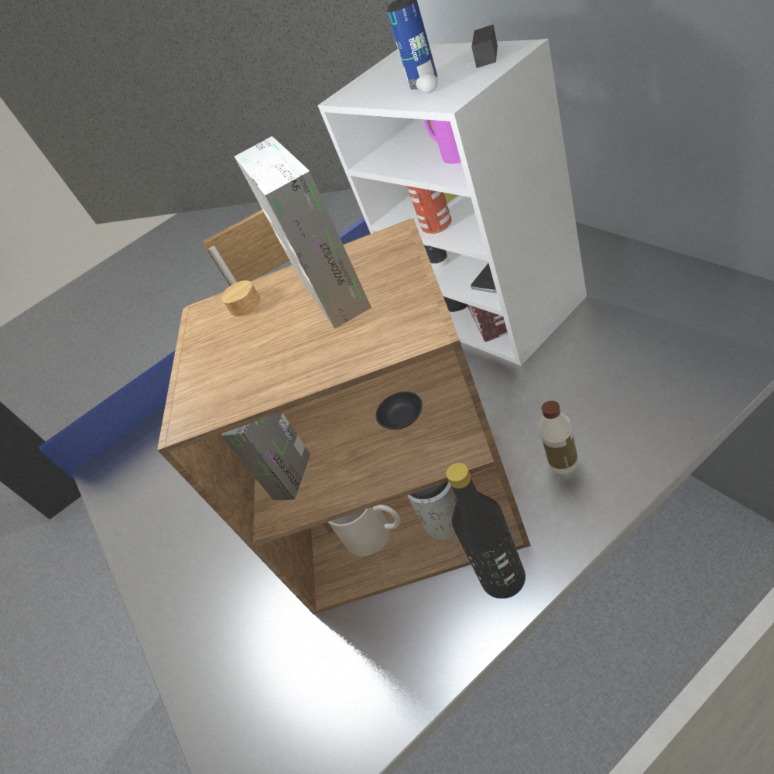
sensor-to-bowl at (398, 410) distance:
102.3 cm
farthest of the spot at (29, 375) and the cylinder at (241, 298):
the spot at (29, 375)
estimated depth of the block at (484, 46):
105.0 cm
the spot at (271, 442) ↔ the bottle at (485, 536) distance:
34.1 cm
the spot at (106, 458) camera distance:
162.7 cm
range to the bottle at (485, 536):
88.1 cm
